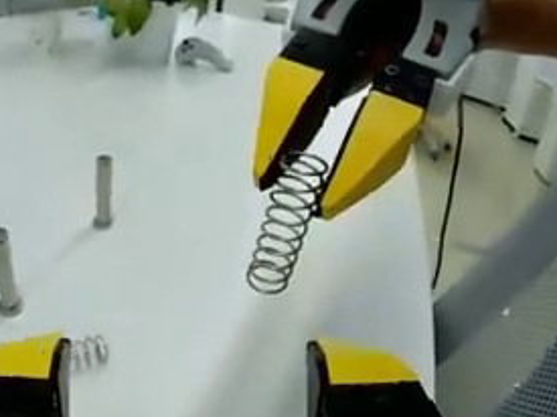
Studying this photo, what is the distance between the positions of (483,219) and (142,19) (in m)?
2.37

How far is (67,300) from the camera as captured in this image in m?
0.24

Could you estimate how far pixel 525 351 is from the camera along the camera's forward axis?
243 millimetres

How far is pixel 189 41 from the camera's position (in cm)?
81.8

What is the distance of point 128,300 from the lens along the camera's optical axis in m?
0.26

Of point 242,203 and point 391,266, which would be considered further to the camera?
point 242,203

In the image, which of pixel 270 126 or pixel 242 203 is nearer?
pixel 270 126

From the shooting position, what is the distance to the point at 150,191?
14.68 inches

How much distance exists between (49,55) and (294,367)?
2.522ft

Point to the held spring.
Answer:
(276, 225)

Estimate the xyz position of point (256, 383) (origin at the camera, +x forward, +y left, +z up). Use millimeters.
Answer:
(225, 9, -97)

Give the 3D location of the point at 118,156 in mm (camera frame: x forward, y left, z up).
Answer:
(415, 163, 51)

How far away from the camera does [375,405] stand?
0.08 metres

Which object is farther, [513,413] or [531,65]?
[531,65]

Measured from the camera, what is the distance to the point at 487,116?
4.95 metres

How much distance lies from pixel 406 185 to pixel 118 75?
493 mm

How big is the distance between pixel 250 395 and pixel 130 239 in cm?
15.3

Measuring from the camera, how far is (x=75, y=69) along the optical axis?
66.2cm
